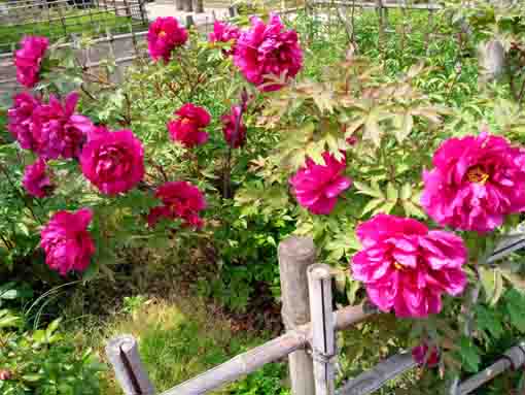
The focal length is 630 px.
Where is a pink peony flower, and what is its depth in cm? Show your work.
Location: (409, 265)
Edge pixels: (357, 235), (464, 287)
Span in pixels = √((464 − 357)² + (287 − 235)²) = 119 px
Real span ≈ 17.0 cm
Distance = focal length × real span / span in pixels = 630 × 17.0 / 119 = 90.0 cm
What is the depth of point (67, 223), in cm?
124.1
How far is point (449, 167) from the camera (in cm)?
89.4
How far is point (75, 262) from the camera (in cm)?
126.6
